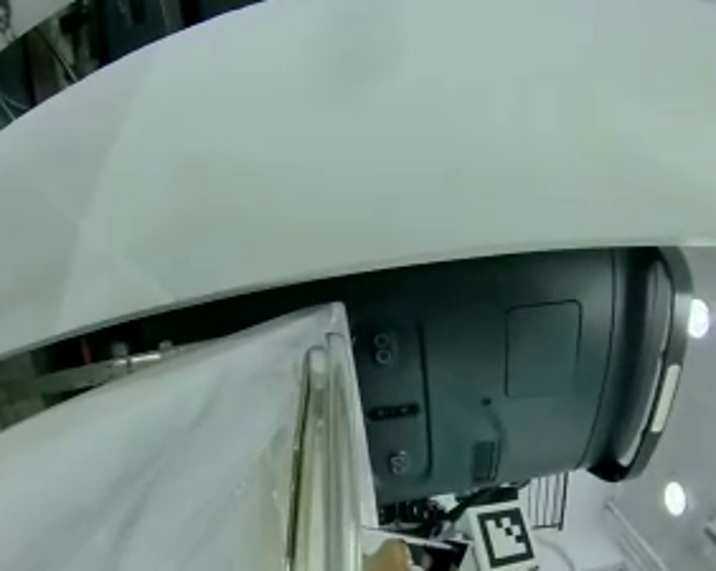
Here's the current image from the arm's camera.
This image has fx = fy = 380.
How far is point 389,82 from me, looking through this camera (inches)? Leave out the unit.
10.6
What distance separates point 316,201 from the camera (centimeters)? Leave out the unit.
27.4
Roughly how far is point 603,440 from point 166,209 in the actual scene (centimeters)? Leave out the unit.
77.0
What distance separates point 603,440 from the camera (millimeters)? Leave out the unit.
615
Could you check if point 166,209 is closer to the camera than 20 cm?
no
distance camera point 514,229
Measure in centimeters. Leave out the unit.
26.5
